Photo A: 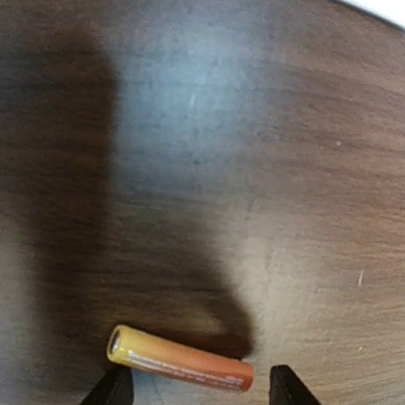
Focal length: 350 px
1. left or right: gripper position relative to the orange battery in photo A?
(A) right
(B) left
A
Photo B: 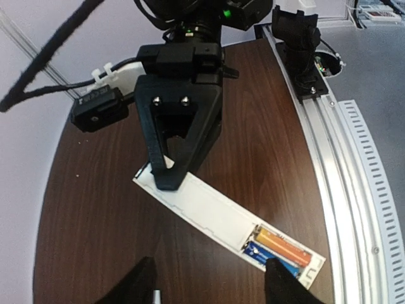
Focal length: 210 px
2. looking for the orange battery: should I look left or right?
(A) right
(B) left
A
